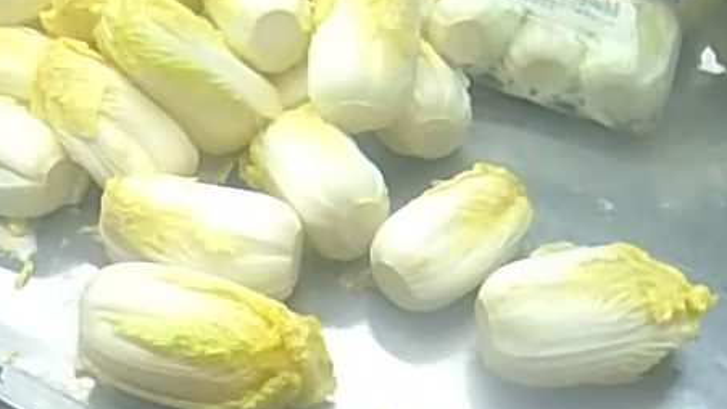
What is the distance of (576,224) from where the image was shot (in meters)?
0.658

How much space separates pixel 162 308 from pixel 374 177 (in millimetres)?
164

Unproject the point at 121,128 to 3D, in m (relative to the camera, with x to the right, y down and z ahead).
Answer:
(-0.163, -0.052, 0.608)

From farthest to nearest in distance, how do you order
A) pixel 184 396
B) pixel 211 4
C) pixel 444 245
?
pixel 211 4 > pixel 444 245 > pixel 184 396

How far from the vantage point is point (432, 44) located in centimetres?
74.3

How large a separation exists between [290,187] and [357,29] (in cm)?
12.6

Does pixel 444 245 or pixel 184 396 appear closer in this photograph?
pixel 184 396

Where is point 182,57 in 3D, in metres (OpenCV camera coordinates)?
(-0.121, -0.099, 0.602)

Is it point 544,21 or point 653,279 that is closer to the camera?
point 653,279

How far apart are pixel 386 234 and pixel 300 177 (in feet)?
0.226

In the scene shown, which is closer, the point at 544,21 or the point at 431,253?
the point at 431,253

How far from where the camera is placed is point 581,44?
697 millimetres

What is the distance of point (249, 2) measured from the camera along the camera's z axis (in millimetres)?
664

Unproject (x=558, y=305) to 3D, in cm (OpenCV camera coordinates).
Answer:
(10.8, 5.6, 51.7)

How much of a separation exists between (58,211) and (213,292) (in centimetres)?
18.3

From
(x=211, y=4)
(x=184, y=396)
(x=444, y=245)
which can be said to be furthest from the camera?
(x=211, y=4)

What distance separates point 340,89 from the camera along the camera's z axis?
615mm

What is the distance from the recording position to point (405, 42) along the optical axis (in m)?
0.621

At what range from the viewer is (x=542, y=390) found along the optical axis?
1.811 feet

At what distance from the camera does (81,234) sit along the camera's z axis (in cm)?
63.4

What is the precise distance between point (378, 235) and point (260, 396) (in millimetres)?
134

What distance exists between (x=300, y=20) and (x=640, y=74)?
0.256 meters

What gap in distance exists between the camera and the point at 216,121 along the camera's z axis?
2.101 feet
